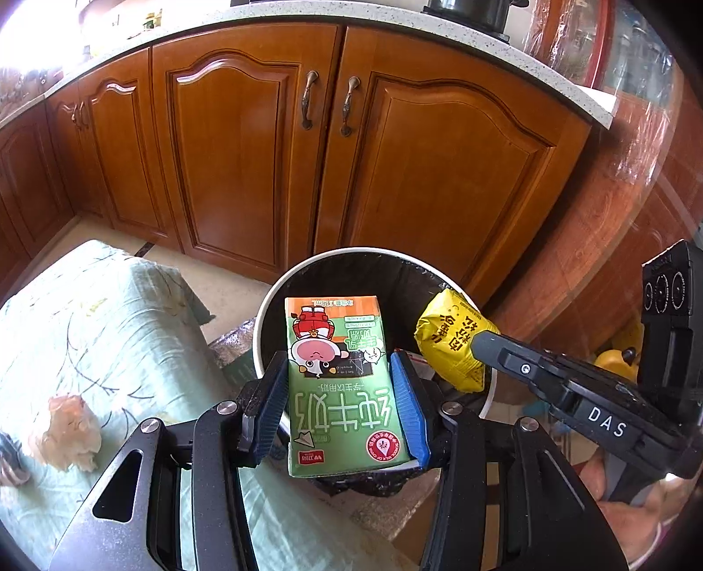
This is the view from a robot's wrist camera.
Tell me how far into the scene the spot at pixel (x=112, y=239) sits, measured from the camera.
81.7 centimetres
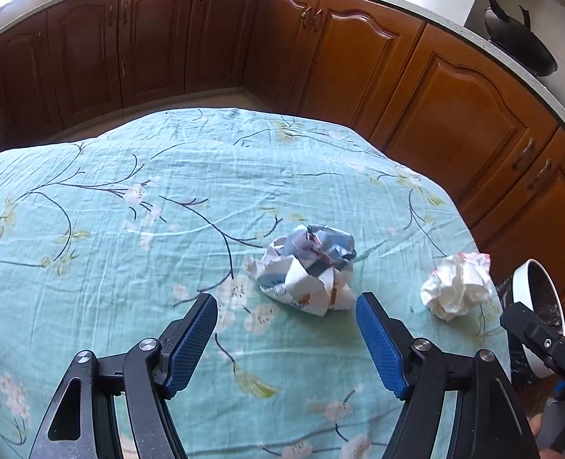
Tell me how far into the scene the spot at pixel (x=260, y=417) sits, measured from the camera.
11.3 centimetres
